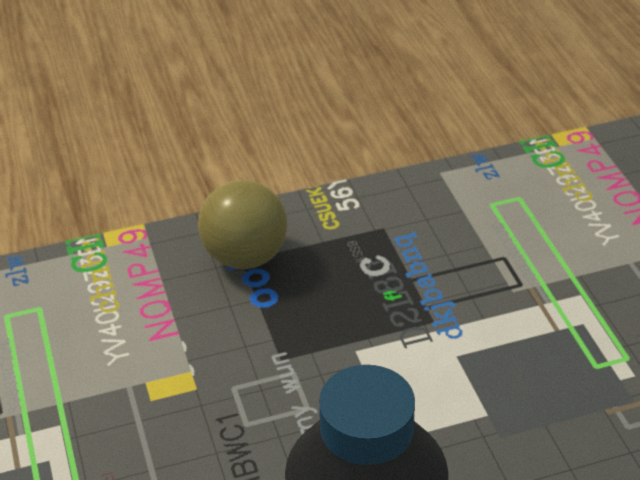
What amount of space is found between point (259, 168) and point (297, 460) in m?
1.44

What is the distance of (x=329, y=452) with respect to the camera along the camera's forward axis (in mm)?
397

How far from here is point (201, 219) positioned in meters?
0.59

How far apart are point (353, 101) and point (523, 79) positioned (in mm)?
275

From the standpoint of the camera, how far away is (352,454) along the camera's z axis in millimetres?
388

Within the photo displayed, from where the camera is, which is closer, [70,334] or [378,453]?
[378,453]

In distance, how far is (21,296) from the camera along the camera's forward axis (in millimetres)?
601

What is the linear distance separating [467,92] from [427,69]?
87mm

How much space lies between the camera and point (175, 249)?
24.54 inches

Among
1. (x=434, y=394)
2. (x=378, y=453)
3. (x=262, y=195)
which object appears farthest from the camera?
(x=262, y=195)

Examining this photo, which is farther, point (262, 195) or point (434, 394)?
point (262, 195)

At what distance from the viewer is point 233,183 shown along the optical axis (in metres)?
0.59

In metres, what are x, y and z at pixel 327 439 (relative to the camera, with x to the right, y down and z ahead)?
(0.002, 0.062, 0.393)

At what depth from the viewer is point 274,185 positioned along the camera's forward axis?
1.81 m

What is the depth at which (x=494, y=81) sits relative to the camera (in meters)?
1.99

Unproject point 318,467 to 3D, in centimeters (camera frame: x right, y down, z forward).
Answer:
(0.0, 7.3, 40.0)

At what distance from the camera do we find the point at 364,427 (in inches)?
15.13

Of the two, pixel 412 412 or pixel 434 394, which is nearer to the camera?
pixel 412 412

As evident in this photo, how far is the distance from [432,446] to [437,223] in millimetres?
233

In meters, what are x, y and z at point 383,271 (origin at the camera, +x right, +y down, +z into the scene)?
(0.031, 0.015, 0.609)

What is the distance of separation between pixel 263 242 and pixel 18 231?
1.22 metres

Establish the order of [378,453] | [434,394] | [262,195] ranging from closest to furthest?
1. [378,453]
2. [434,394]
3. [262,195]
